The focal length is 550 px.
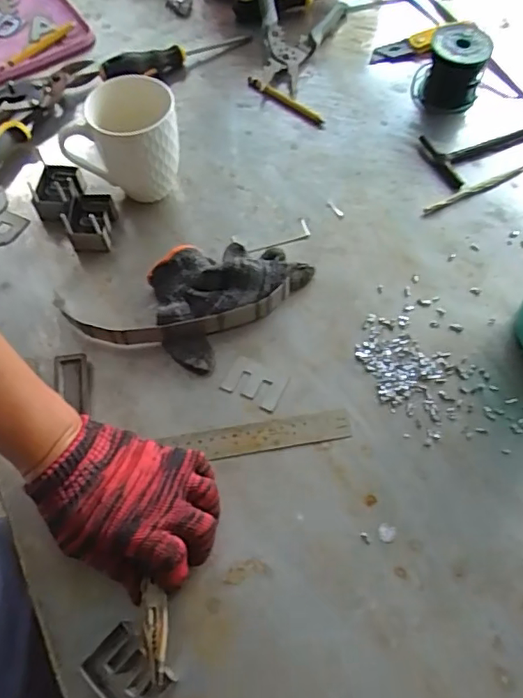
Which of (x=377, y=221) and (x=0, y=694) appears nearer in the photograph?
(x=0, y=694)

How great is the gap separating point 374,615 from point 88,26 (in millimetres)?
782

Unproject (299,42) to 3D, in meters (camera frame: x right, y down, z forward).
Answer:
(0.050, -0.400, 0.716)

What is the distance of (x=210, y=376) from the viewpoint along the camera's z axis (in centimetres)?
50.3

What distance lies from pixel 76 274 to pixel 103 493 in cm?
25.1

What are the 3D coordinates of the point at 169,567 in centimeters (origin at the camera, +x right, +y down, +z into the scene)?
(-6.3, 15.1, 37.9)

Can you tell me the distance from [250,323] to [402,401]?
15.7cm

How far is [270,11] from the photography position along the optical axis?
29.61 inches

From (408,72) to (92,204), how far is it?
0.441 m

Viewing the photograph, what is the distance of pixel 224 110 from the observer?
678 mm

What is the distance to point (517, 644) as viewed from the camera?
398mm

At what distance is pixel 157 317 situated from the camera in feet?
1.661

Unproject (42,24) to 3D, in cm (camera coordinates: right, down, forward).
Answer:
(-29.2, -43.1, 73.0)

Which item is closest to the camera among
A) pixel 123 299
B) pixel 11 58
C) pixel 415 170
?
pixel 123 299

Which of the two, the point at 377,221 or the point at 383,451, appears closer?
the point at 383,451

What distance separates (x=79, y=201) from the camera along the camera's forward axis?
570 millimetres

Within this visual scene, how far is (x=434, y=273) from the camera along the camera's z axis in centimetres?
55.1

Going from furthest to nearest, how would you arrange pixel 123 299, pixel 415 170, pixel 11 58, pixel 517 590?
pixel 11 58 → pixel 415 170 → pixel 123 299 → pixel 517 590

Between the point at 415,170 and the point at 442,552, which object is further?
the point at 415,170

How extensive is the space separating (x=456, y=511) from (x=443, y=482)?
2.5 centimetres

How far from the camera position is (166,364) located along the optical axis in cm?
51.2

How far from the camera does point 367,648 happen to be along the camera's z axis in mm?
396

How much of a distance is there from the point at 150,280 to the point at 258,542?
0.862 ft
